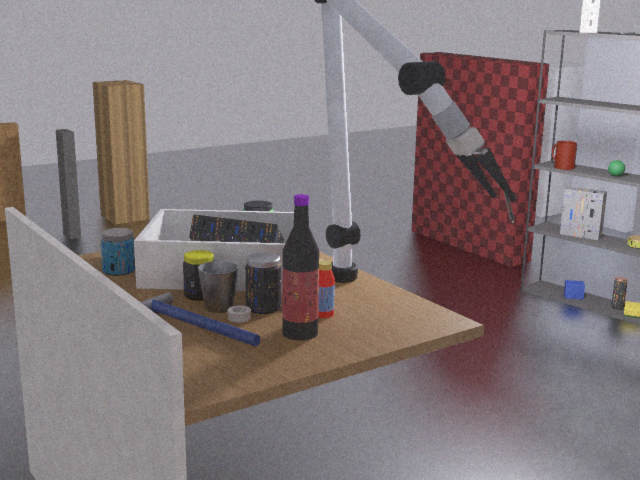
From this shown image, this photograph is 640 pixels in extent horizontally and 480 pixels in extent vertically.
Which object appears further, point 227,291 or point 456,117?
point 227,291

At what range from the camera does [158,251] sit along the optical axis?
6.636ft

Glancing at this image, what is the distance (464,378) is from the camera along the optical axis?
9.792ft

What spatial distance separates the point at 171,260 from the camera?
2028mm

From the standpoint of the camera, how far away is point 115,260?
211.8 centimetres

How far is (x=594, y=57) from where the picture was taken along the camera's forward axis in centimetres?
477.1

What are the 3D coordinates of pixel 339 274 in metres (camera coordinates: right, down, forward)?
(0.048, 0.086, 2.103)

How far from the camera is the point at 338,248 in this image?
210.3 cm

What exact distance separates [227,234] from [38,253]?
446mm

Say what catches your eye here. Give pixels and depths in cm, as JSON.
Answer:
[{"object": "bottle", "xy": [300, 277], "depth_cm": 172.7}, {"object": "hammer", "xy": [199, 320], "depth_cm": 181.1}]

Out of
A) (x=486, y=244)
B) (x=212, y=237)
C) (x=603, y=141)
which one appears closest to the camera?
(x=212, y=237)

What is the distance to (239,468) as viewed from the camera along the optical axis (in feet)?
7.906

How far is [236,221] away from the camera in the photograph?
2101mm

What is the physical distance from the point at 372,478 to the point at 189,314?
85.5 cm

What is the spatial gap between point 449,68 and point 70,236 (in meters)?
2.165

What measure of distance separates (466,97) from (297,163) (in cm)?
243.2

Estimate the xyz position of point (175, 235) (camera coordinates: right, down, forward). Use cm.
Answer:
(-39.5, -1.2, 231.3)

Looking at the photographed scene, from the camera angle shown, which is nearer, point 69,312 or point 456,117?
point 456,117
